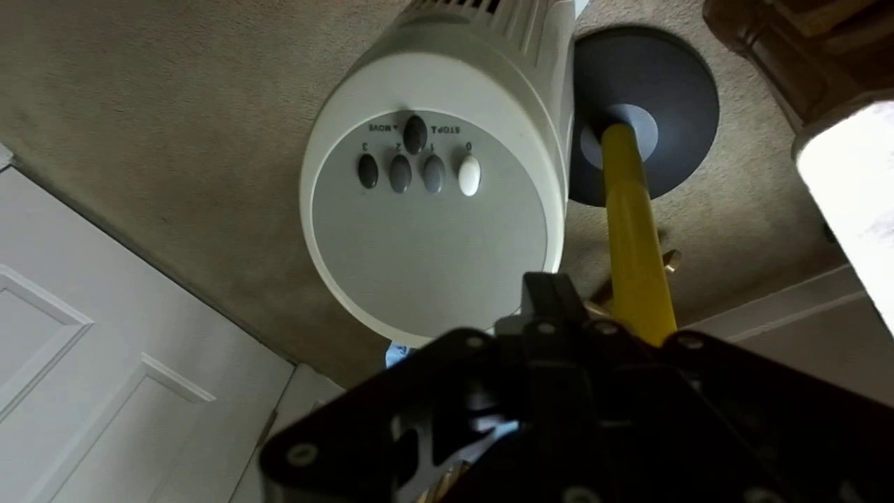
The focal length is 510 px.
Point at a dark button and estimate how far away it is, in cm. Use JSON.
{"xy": [368, 170], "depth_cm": 25.9}
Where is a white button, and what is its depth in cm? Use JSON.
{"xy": [469, 175], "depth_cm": 24.4}
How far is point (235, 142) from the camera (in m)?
1.153
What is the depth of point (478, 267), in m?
0.276
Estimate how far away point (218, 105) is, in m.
1.103
